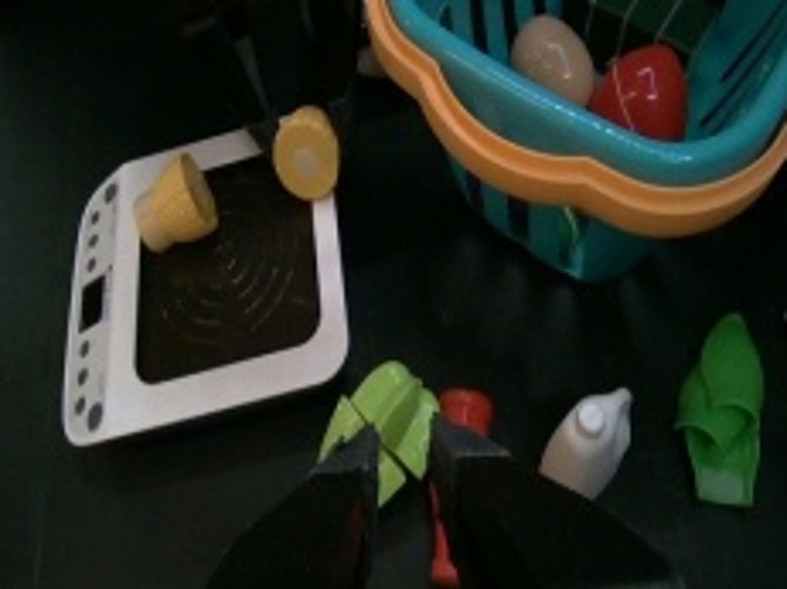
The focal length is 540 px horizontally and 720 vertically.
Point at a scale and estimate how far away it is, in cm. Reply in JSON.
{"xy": [250, 314], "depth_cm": 31.1}
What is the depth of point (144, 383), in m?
0.30
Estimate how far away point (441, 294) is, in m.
0.33
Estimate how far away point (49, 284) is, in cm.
37.0
